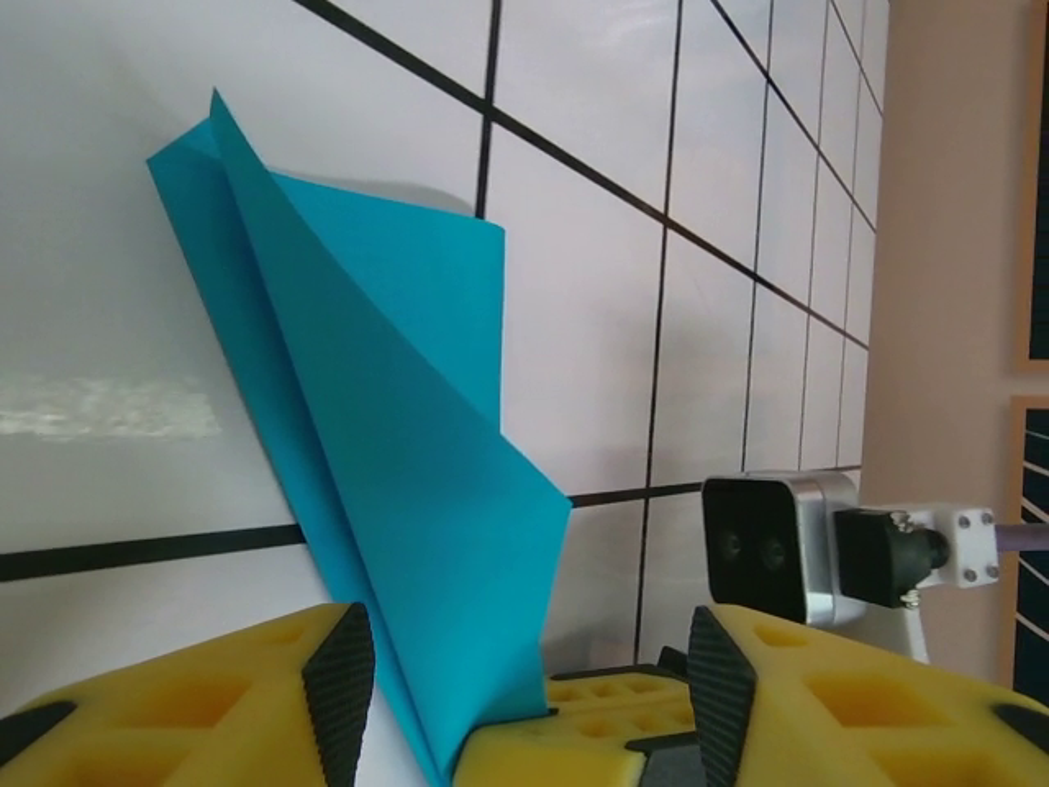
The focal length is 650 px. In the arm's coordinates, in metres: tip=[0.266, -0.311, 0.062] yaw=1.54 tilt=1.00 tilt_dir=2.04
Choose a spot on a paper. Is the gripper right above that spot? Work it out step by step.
Paper: pixel (354, 307)
Spot straight below the gripper: (314, 567)
Error right in the image ~ 0.000 m
Error up in the image ~ 0.048 m
Image right, in the arm's axes = (cos(yaw), sin(yaw)) = (cos(1.54), sin(1.54)) = (0.031, 1.000)
Image up, in the arm's axes = (-sin(yaw), cos(yaw)) = (-1.000, 0.031)
Move = error right * image right + error up * image up = 0.000 * (0.031, 1.000) + 0.048 * (-1.000, 0.031) = (-0.048, 0.001) m
New position = tip + move = (0.266, -0.311) + (-0.048, 0.001) = (0.218, -0.310) m
Length of the move = sqrt((-0.048)**2 + 0.001**2) = 0.048 m
Lined up (within 0.02 m)? 0.048 >= 0.02, so no
